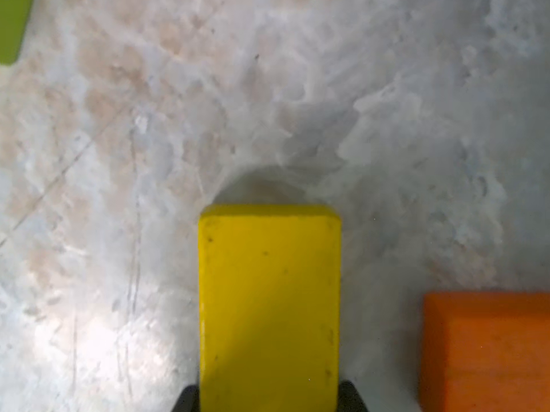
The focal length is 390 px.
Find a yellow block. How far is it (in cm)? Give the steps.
Location: (269, 249)
Edges: (201, 368), (337, 368)
Apparent size = 337 − 201 = 136 px
Actual size ≈ 2.8 cm
Distance = focal length × actual size ÷ apparent size = 390 × 2.8 ÷ 136 = 8.0 cm
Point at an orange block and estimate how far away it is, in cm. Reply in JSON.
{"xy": [543, 371], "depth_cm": 8.1}
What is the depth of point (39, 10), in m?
0.09
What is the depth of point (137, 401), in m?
0.10
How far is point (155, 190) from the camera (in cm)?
9.2
